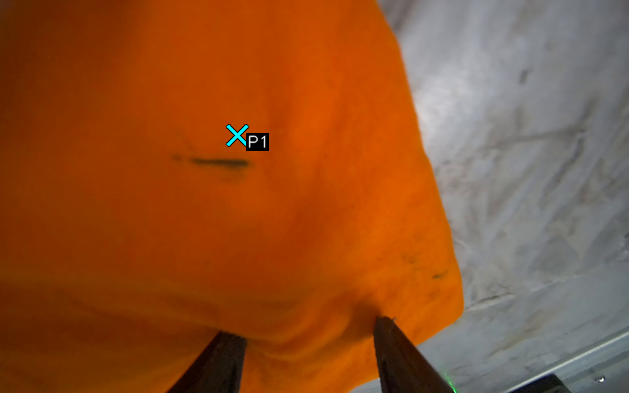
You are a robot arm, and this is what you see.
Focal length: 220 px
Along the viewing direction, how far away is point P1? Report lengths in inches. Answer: 2.3
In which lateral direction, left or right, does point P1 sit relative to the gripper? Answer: left
